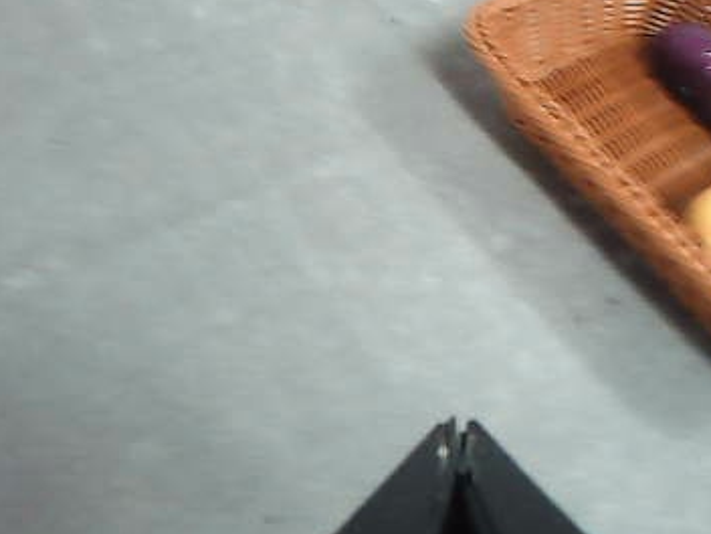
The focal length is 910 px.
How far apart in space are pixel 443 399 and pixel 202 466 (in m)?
0.117

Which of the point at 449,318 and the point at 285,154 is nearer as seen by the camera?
the point at 449,318

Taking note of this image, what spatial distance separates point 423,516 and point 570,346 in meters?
0.391

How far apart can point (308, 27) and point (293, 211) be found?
154mm

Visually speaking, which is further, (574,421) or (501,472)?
(574,421)

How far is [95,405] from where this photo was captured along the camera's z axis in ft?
1.425

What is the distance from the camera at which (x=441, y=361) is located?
463 millimetres

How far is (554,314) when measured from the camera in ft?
1.595

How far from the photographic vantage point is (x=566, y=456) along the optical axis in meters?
0.440

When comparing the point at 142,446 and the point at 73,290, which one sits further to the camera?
the point at 73,290

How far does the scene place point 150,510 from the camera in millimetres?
407

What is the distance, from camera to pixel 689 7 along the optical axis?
595 millimetres

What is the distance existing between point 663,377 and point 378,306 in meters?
0.155

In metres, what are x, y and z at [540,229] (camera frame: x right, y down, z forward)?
(0.106, -0.022, 0.520)

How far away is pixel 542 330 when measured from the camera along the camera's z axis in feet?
1.573

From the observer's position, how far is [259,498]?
415 mm

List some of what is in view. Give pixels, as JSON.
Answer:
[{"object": "basket", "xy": [584, 106]}]

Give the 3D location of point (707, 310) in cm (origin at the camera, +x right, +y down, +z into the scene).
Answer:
(18.6, 2.3, 46.9)
